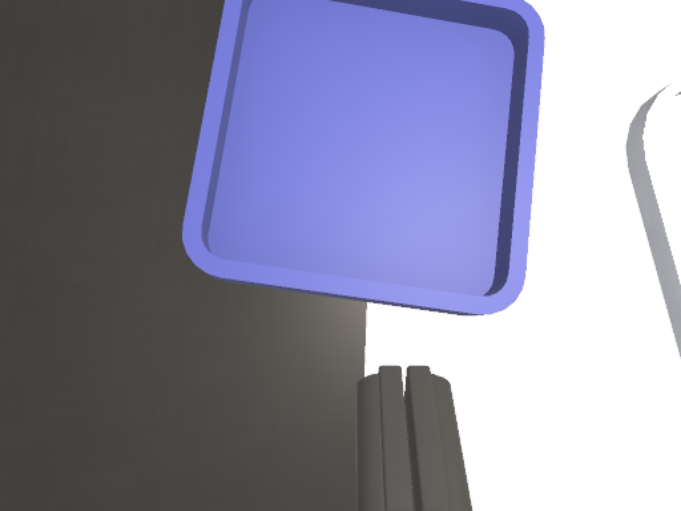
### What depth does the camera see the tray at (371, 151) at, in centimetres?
23.9

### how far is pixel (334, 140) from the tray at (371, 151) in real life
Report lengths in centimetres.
1.8

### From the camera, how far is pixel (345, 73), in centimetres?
24.3

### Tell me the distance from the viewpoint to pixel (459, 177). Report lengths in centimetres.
24.1

